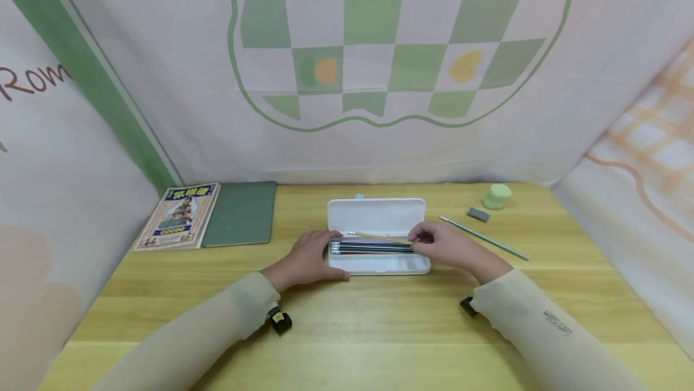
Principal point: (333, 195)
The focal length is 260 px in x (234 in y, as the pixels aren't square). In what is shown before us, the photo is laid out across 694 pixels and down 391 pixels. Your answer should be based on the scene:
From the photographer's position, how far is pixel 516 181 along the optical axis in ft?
2.16

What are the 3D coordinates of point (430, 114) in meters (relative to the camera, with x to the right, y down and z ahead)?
(0.191, -0.177, 0.512)

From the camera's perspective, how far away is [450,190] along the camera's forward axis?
2.218 feet

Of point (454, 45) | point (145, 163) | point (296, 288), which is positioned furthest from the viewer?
point (145, 163)

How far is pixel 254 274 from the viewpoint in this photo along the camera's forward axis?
0.41 meters

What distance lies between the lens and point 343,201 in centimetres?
53.9

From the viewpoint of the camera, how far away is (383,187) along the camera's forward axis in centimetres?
69.7

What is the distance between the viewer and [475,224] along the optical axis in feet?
1.94

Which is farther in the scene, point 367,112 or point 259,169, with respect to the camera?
point 259,169

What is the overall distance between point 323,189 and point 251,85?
331 mm

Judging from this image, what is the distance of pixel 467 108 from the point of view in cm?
50.8

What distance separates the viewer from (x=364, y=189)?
69.2 cm

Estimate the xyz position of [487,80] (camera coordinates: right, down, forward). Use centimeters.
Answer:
(27.7, -23.0, 46.8)

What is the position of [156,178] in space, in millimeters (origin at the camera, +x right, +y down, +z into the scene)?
(-440, -48, 641)

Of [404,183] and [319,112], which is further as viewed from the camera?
[404,183]

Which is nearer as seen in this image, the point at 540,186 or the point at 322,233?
the point at 322,233

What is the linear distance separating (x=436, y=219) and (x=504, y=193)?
0.539 ft

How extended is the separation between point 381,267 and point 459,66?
0.42m

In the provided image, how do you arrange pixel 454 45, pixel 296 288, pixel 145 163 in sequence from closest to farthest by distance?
pixel 454 45, pixel 296 288, pixel 145 163

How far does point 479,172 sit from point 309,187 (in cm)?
45.1

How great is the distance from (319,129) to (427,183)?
1.128 feet

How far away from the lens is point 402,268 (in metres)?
0.51

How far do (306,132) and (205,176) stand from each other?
31.5 centimetres
